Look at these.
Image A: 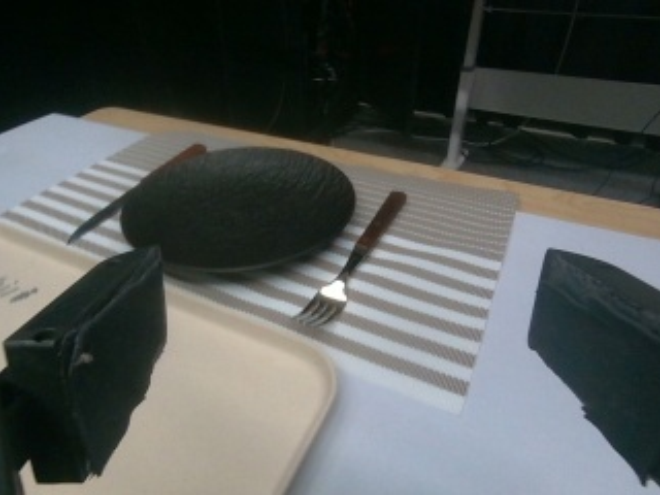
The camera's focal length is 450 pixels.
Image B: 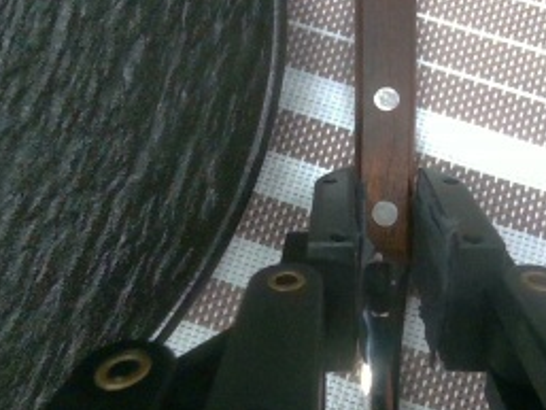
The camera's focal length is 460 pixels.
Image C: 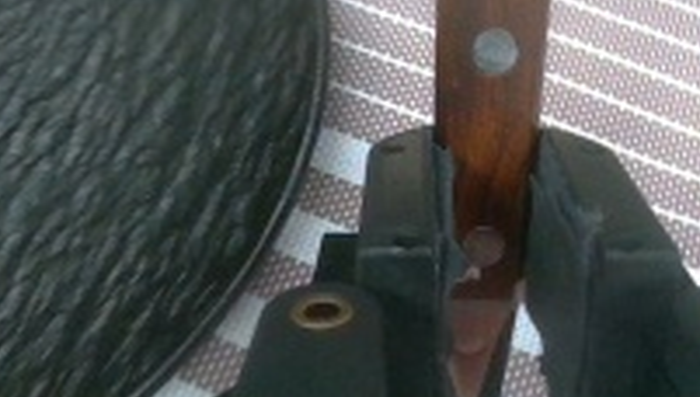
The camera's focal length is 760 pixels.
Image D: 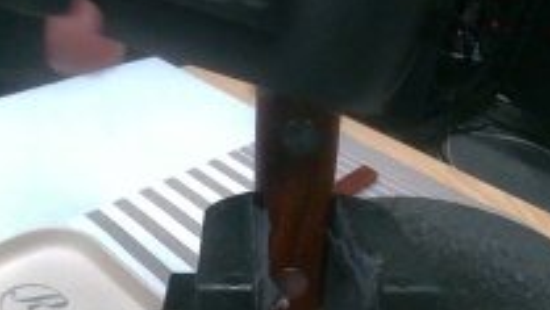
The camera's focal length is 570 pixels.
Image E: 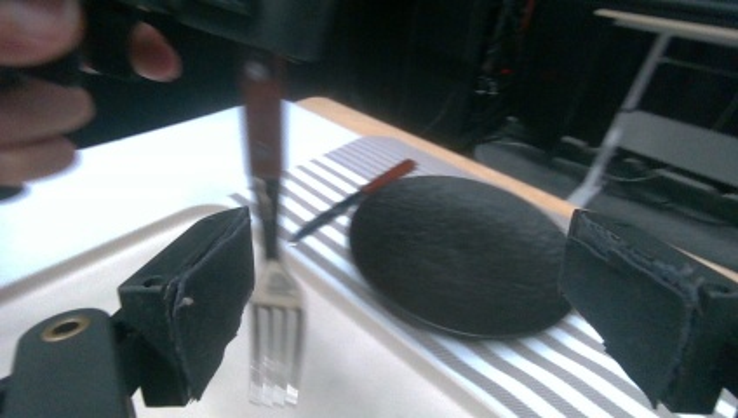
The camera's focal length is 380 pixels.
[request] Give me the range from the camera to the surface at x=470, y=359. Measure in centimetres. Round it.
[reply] 27
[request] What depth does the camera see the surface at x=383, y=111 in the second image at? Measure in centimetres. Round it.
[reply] 9
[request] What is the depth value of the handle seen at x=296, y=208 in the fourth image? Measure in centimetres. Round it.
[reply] 9
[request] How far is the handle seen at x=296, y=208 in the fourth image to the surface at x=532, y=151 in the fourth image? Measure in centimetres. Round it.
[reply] 203
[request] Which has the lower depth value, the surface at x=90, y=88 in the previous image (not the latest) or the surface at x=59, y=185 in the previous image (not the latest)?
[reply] surface at x=59, y=185 in the previous image (not the latest)
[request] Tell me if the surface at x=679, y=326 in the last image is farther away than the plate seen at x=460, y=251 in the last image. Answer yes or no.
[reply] no
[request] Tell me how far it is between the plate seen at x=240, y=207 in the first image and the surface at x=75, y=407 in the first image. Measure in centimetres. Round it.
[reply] 36
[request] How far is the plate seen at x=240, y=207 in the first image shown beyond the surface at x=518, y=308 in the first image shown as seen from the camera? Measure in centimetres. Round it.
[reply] 9
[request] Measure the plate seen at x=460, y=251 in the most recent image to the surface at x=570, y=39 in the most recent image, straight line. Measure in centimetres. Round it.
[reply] 154
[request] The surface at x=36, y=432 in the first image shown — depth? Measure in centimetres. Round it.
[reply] 6
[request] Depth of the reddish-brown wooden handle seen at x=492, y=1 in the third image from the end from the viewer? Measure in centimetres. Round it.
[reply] 8
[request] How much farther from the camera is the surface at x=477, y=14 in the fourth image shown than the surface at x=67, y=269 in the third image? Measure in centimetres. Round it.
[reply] 181
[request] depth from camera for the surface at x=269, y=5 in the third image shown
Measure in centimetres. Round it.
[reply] 18
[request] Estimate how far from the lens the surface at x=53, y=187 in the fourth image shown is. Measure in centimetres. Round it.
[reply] 41
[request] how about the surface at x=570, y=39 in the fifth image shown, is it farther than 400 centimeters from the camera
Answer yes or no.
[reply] no
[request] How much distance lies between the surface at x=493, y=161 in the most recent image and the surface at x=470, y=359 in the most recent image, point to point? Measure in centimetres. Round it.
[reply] 167
